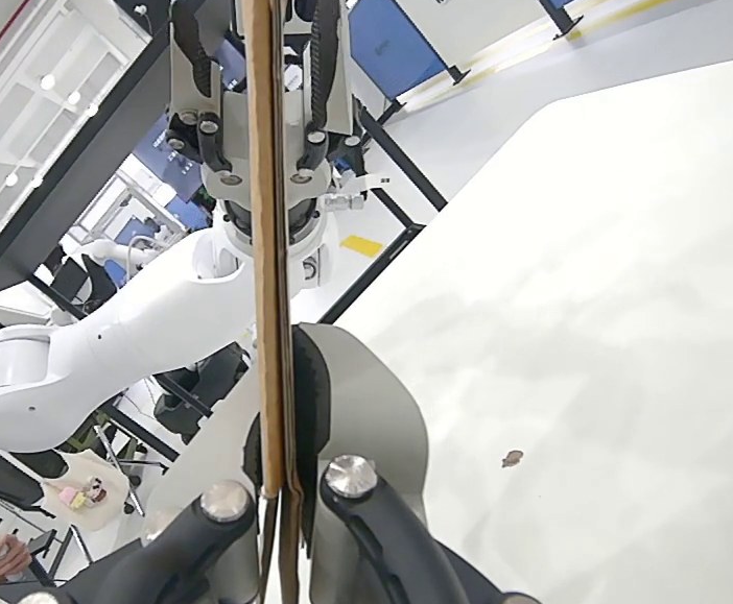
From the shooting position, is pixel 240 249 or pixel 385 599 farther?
pixel 240 249

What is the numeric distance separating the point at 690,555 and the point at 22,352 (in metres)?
0.526

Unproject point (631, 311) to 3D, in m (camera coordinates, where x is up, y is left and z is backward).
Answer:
(-0.009, -0.159, -0.330)

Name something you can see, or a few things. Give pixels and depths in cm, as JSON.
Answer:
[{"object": "carton", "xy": [263, 152], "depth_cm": 8.4}]

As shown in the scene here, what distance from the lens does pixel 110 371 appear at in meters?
0.439

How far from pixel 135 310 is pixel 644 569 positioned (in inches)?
15.18

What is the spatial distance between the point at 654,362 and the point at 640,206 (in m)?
0.153

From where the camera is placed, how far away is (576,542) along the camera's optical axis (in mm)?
245

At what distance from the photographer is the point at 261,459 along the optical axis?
0.095 m

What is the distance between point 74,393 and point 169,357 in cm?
10.7

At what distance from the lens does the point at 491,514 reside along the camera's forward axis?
291 mm

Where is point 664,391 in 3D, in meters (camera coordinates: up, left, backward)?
(-0.048, -0.150, -0.274)

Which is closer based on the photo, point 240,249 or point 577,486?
point 577,486

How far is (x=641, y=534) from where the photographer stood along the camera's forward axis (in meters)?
0.229

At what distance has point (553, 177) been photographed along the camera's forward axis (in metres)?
0.525

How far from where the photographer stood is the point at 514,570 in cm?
25.5

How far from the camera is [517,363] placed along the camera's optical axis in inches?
14.48

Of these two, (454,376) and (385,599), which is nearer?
(385,599)
